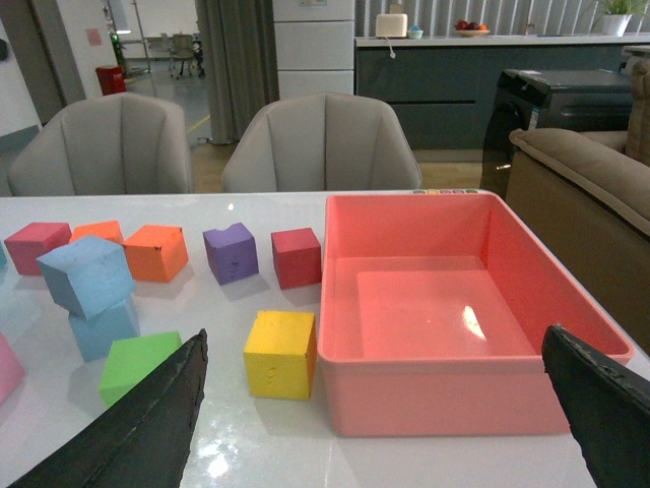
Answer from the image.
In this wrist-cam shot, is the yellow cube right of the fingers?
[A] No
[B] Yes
[A]
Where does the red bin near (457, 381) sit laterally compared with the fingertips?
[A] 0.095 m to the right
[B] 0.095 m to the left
[A]
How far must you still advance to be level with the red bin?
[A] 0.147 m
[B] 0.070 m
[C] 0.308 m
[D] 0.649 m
[A]
